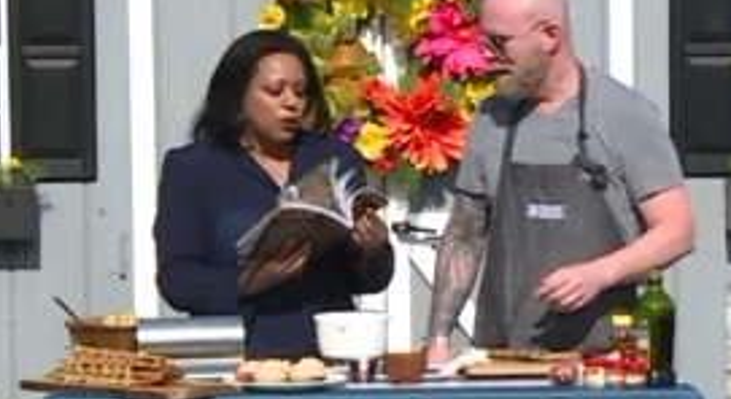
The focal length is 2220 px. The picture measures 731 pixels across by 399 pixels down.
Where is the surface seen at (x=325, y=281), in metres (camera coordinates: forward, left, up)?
(5.07, 0.09, -0.19)

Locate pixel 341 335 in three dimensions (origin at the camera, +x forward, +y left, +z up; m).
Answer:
(4.61, 0.05, -0.28)

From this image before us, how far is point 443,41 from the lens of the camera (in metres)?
6.57

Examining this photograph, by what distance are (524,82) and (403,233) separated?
5.85ft

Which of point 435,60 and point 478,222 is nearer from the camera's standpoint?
point 478,222

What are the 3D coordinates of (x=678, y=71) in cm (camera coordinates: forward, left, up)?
(678, -96, 39)

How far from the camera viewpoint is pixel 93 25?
265 inches

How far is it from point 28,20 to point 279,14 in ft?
2.47

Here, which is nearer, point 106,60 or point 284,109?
point 284,109

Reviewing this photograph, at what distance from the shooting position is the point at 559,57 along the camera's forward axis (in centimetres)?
500

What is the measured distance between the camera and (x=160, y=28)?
676 cm

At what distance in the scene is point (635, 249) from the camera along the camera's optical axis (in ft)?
15.9

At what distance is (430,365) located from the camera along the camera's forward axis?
4.90 meters

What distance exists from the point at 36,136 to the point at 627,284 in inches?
94.3

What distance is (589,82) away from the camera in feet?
16.8

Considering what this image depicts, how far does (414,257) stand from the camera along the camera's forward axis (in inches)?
267

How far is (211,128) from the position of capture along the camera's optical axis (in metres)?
5.16

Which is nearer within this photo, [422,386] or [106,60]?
[422,386]

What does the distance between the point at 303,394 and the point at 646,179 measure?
1032 millimetres

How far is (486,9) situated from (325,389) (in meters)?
0.97

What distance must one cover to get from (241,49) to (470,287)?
0.79 m
